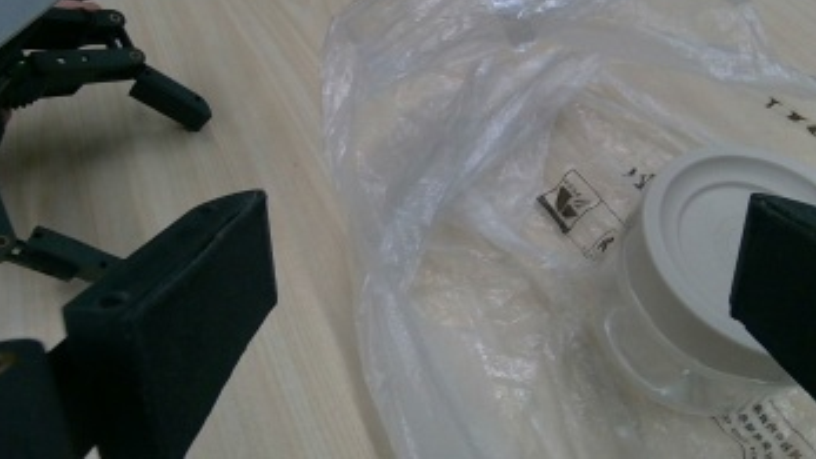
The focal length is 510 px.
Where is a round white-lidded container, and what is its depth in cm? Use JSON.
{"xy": [690, 356], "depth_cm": 16.6}
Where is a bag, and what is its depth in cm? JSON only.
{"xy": [556, 57], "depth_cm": 28.2}
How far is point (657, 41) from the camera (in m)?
0.211
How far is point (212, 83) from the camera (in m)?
0.323
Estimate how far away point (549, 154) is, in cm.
28.0
